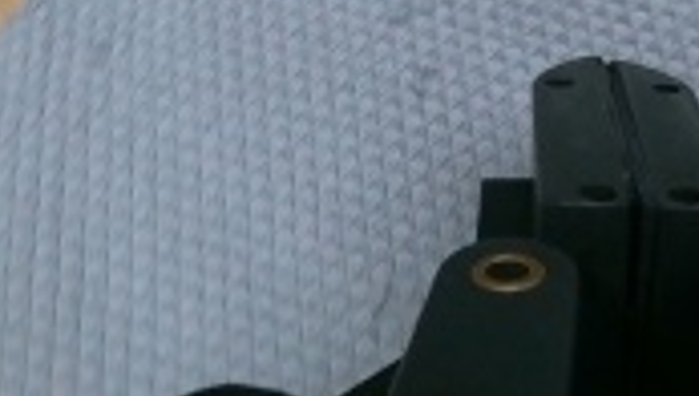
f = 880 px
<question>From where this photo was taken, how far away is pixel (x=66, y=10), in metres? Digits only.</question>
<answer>0.148</answer>
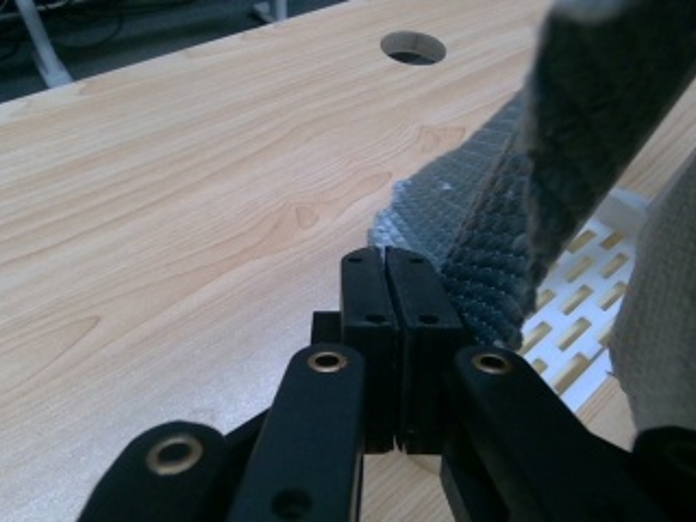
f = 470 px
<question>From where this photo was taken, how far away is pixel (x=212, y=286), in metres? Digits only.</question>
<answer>0.209</answer>
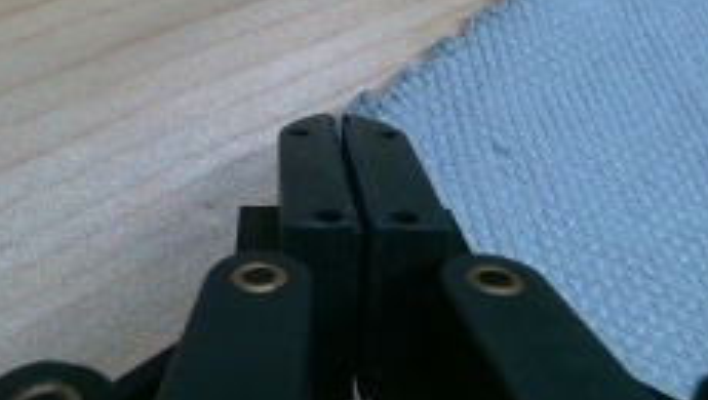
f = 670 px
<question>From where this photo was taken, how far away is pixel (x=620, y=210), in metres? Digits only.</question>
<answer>0.137</answer>
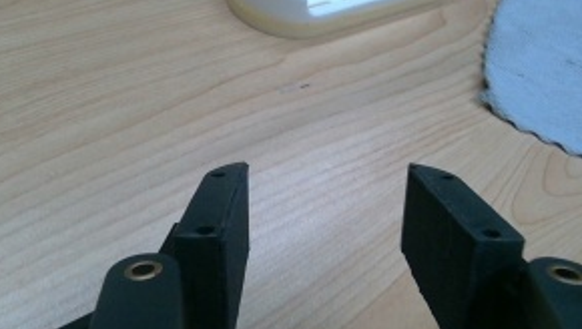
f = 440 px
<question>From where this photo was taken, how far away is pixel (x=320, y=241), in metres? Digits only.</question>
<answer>0.161</answer>
